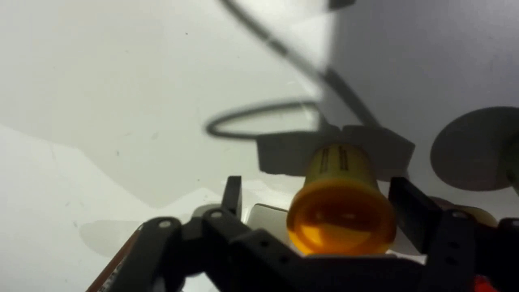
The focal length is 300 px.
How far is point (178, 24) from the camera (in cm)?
16.7
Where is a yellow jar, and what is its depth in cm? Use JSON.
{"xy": [341, 200], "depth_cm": 14.2}
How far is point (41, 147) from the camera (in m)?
0.244
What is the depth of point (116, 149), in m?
0.226
